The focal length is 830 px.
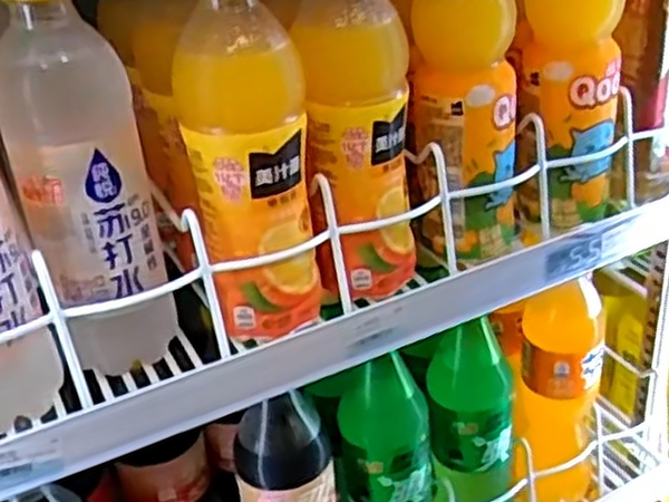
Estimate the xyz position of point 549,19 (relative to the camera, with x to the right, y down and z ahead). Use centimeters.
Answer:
(13.2, -14.2, 50.2)

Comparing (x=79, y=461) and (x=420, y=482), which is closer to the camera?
(x=79, y=461)

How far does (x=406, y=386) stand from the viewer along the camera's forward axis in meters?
0.556

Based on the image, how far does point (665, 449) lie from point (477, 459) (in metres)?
0.250

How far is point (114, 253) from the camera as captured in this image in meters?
0.425

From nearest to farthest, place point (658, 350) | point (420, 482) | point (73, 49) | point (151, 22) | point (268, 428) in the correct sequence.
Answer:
point (73, 49) < point (151, 22) < point (268, 428) < point (420, 482) < point (658, 350)

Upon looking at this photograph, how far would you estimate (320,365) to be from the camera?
0.457m

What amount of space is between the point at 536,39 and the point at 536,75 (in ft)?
0.074

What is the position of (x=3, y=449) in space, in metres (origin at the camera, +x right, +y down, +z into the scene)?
(-0.150, 0.091, 0.396)

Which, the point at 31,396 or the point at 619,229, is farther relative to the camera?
the point at 619,229

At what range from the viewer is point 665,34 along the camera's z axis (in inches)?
19.99

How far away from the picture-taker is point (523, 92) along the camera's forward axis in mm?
523

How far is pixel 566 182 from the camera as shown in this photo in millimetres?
530

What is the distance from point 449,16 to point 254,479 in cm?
30.5

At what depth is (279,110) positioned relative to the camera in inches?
16.06

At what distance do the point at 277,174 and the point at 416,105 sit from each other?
0.117 m

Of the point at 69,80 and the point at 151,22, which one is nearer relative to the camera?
the point at 69,80

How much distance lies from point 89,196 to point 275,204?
0.089m

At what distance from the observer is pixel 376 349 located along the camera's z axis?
47.2cm

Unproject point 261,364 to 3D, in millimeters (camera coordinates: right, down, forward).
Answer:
(-39, 61, 450)

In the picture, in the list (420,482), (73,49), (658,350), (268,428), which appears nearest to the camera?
(73,49)

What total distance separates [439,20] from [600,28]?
10.1 cm

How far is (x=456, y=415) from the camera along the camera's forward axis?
58.1 cm
